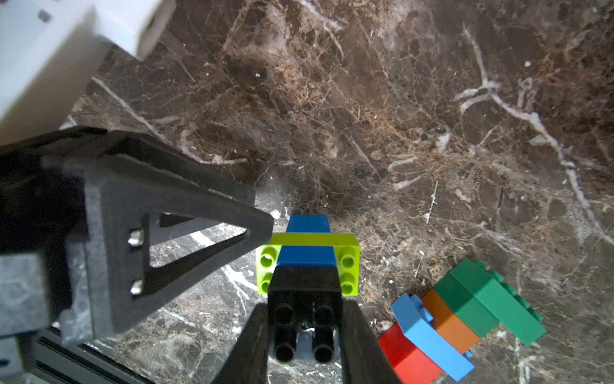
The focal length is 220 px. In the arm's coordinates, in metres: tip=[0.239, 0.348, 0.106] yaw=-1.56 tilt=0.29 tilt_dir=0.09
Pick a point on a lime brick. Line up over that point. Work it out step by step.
Lime brick: pixel (311, 240)
Where the gripper would land: (307, 313)
Error right in the image ≈ 0.002 m
Error up in the image ≈ 0.014 m
Image right, in the arm's axes = (cos(yaw), sin(yaw)) = (cos(-1.56), sin(-1.56)) = (0.011, -1.000)
Image up, in the arm's axes = (-sin(yaw), cos(yaw)) = (1.000, 0.011)
Move = error right * image right + error up * image up = 0.002 * (0.011, -1.000) + 0.014 * (1.000, 0.011) = (0.014, -0.002) m
Goal = tip + move = (0.239, 0.348) + (0.014, -0.002) = (0.253, 0.346) m
Length of the move = sqrt(0.014^2 + (-0.002)^2) = 0.014 m
Already lined up (within 0.02 m)? 0.014 < 0.02, so yes
